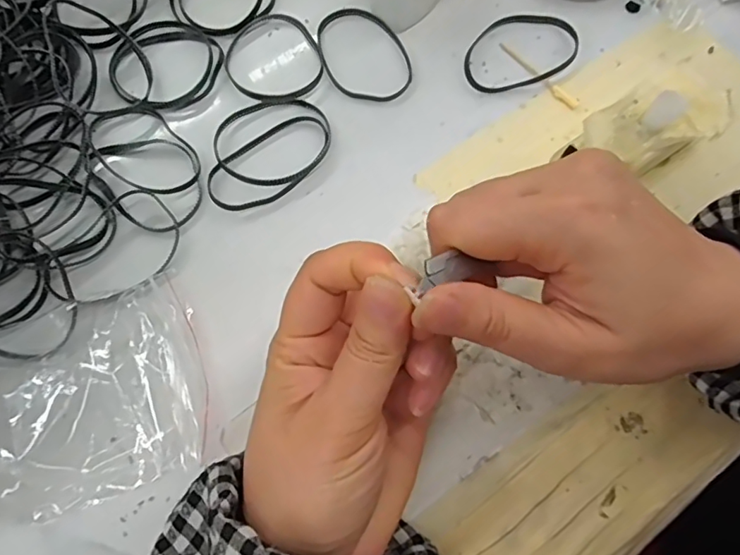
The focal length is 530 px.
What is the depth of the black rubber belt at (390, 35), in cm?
31.1
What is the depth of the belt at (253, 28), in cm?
31.0
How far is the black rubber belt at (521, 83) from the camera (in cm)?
31.1
